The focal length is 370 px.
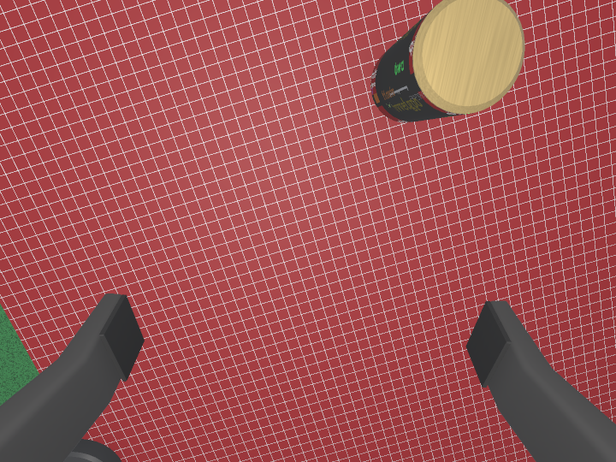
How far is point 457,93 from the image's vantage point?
21.3 cm

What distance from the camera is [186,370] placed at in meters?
0.384

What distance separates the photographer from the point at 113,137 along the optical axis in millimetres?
325

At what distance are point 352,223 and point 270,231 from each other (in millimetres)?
80

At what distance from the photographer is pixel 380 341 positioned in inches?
15.24

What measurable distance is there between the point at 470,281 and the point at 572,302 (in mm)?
117

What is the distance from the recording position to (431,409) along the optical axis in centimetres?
41.1

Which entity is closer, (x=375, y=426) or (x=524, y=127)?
(x=524, y=127)

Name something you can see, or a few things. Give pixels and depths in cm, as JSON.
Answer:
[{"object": "can", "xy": [450, 62], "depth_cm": 20.8}]

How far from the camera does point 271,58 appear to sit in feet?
1.035

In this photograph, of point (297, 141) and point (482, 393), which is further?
point (482, 393)

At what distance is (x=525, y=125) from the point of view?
1.115 ft

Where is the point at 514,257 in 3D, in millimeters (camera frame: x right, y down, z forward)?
(210, 27, 372)

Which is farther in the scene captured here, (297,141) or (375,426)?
(375,426)

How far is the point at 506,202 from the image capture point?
357mm

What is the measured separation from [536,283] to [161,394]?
1.354 ft

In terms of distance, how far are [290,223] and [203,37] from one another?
0.583ft

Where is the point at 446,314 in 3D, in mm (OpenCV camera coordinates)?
(145, 88, 383)
